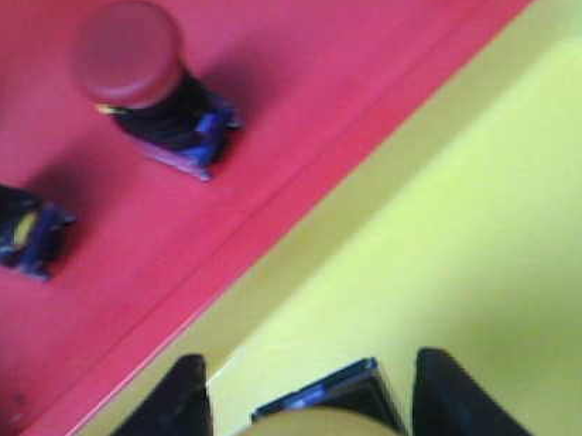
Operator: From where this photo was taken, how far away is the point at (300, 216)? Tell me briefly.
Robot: Its depth is about 25.5 cm.
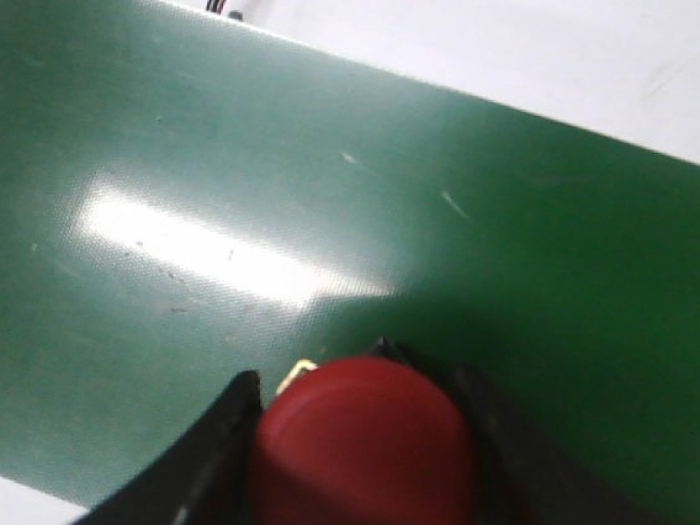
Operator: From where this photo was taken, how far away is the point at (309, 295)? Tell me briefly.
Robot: Its depth is about 17.7 cm.
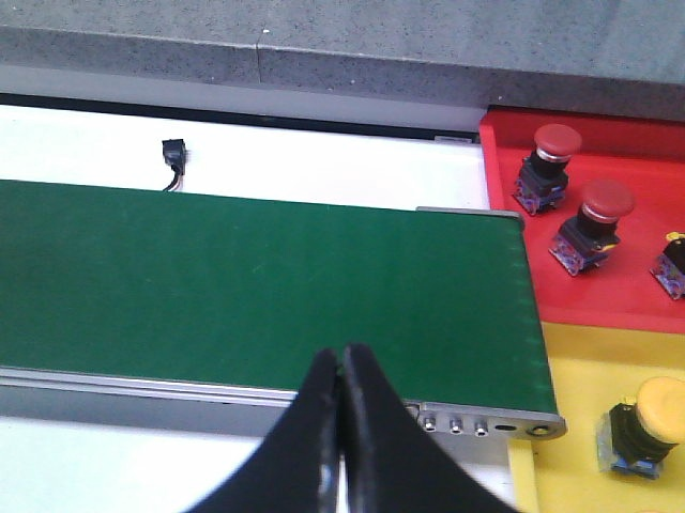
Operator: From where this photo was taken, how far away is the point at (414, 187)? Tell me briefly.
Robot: Its depth is about 50.5 cm.
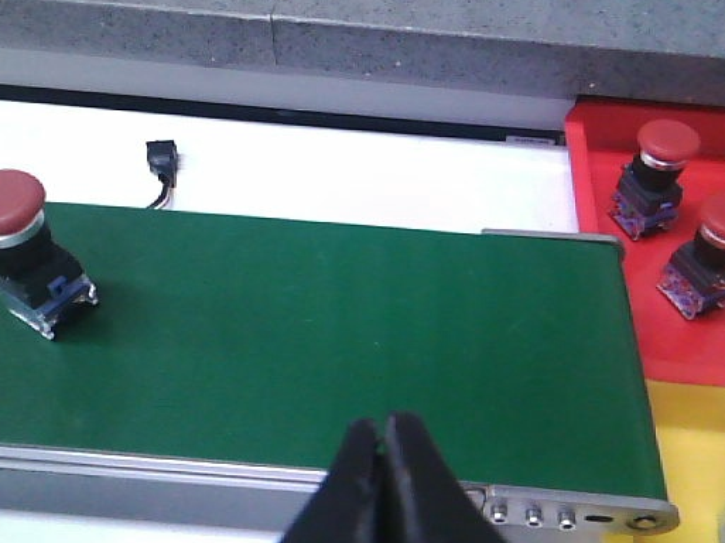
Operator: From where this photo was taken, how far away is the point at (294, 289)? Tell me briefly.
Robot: Its depth is about 36.1 cm.
